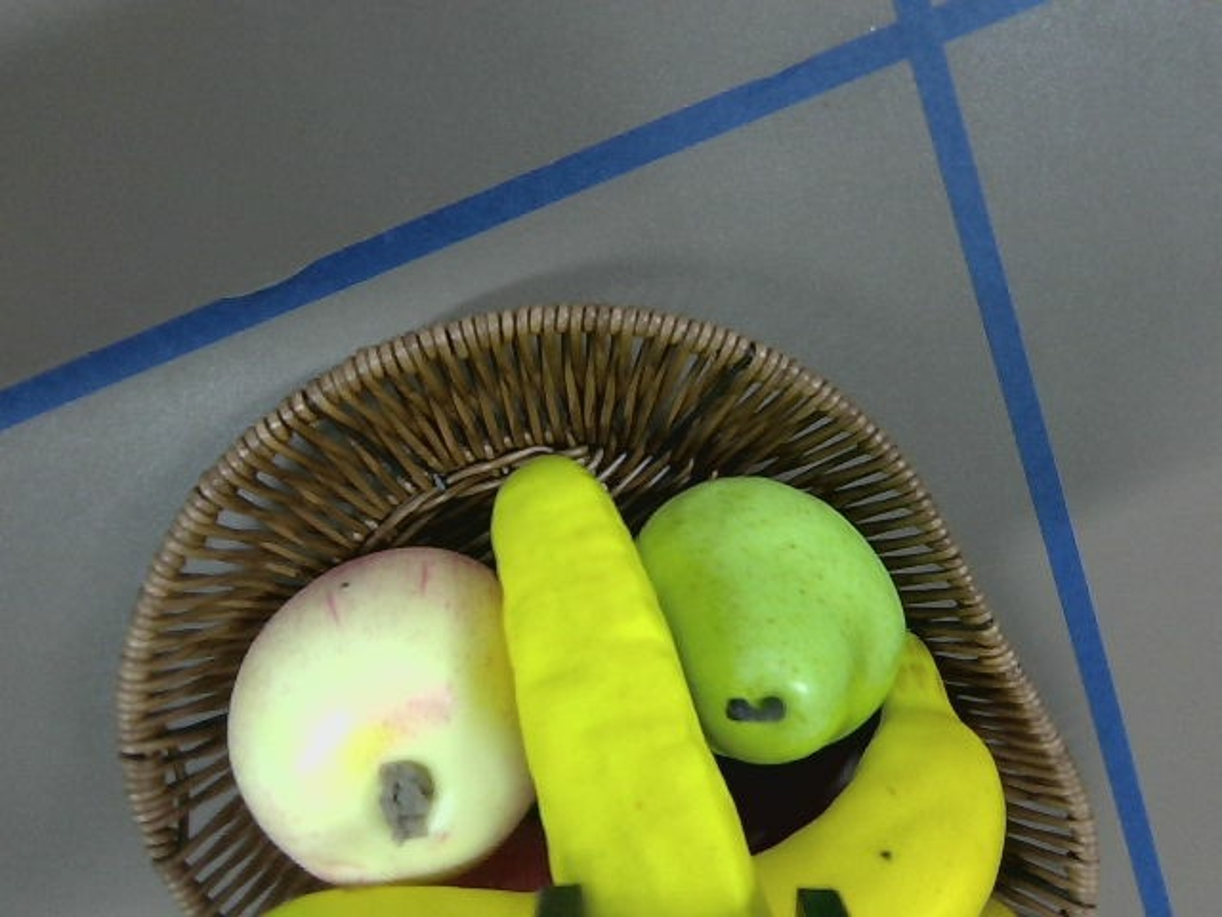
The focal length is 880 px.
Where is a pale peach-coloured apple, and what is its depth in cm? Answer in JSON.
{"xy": [379, 763], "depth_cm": 19.5}
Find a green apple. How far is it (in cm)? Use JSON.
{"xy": [783, 610], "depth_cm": 20.2}
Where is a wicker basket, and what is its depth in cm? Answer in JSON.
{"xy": [392, 449], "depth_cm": 23.7}
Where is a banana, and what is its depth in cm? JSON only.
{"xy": [909, 839], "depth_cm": 19.2}
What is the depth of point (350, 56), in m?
0.231
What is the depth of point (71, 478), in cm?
25.0
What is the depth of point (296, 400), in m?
0.213
